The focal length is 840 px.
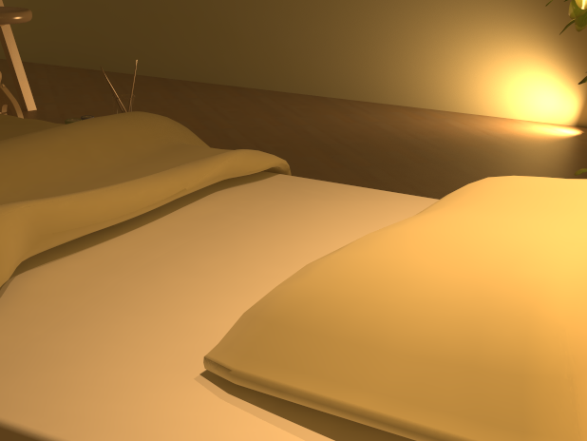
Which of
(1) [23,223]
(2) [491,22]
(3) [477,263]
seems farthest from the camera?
(2) [491,22]

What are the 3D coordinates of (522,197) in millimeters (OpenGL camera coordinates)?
(328, 33, -1196)

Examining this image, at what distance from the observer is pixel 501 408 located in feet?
2.68

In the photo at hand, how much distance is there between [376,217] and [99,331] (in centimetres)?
65

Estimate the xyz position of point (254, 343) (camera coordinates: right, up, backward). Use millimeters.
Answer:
(-46, -144, -1001)

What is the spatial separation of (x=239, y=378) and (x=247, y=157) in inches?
34.1

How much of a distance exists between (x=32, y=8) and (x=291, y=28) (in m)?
1.96

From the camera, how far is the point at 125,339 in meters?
1.13

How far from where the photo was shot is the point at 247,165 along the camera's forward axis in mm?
1785

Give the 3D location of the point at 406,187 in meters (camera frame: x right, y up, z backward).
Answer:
(0.43, 0.12, -3.17)

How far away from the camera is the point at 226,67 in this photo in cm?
515

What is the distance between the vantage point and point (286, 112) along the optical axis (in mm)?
4440

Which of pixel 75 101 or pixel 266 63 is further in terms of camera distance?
pixel 266 63

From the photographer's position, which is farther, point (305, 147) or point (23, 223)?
point (305, 147)

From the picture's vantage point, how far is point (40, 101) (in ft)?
14.9

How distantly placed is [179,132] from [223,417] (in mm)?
1203

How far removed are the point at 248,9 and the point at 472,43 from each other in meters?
1.38

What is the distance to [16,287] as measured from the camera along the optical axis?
4.19ft

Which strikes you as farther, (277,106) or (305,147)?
(277,106)

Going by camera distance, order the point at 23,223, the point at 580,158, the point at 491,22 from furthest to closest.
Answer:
the point at 491,22
the point at 580,158
the point at 23,223

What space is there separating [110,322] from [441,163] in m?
2.53

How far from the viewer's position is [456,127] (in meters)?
4.20

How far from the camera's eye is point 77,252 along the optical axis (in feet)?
4.65
